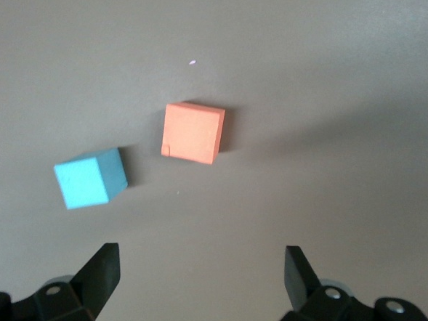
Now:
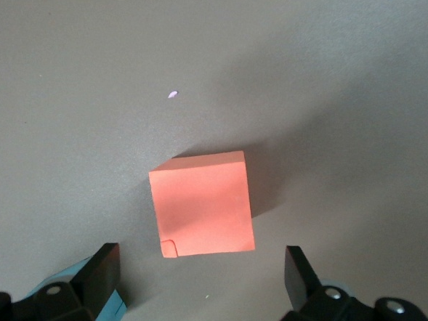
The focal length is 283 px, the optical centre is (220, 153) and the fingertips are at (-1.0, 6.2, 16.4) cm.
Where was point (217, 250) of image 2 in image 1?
[191, 158]
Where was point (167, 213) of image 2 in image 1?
[170, 130]
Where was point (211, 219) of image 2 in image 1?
[193, 140]
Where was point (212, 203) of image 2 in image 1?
[196, 132]
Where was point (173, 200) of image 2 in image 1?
[175, 123]
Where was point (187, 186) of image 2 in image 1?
[186, 118]
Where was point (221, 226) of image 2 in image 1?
[197, 146]
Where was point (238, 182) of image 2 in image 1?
[213, 124]
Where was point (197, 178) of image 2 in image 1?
[192, 115]
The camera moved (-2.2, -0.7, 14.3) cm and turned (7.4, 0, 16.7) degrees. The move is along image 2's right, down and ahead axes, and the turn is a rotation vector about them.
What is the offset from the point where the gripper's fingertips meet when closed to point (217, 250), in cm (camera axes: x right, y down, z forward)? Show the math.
Match in image 1: (191, 158)
Lens distortion: small
Without the rotation = (191, 158) rotated by (-7.4, 0, -16.7) degrees = (199, 203)
Disparity in y = 203 − 250 = -47 px
Pixels from centre = 203 − 153 = 50 px
Depth = (focal length × move down − pixels from centre × move ahead) ÷ disparity = (283 × (-0.7) − 50 × 14.3) ÷ (-47) = (-198.1 − 715) ÷ (-47) = -913.1 ÷ (-47) = 19.4 cm
Right of the camera = (x − centre x) × depth ÷ focal length = (217 − 220) × 19.4 ÷ 283 = -0.2 cm
Down from the camera = (y − centre y) × depth ÷ focal length = (250 − 153) × 19.4 ÷ 283 = 6.6 cm
From the fingertips = (right, down, depth) − fingertips = (-0.2, 6.6, 19.4) − (-1.0, 6.2, 16.4) = (0.8, 0.4, 3.0) cm
Would the fingertips close on that exact spot? no
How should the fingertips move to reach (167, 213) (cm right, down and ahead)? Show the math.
Match in image 1: (170, 130)
Lens distortion: small
Without the rotation = (170, 130) rotated by (-7.4, 0, -16.7) degrees = (171, 181)
Disparity in y = 181 − 213 = -32 px
Pixels from centre = 181 − 153 = 28 px
Depth = (focal length × move down − pixels from centre × move ahead) ÷ disparity = (283 × (-0.7) − 28 × 14.3) ÷ (-32) = (-198.1 − 400.4) ÷ (-32) = -598.5 ÷ (-32) = 18.7 cm
Right of the camera = (x − centre x) × depth ÷ focal length = (167 − 220) × 18.7 ÷ 283 = -3.5 cm
Down from the camera = (y − centre y) × depth ÷ focal length = (213 − 153) × 18.7 ÷ 283 = 4.0 cm
From the fingertips = (right, down, depth) − fingertips = (-3.5, 4.0, 18.7) − (-1.0, 6.2, 16.4) = (-2.5, -2.2, 2.3) cm
Would the fingertips close on that exact spot? no
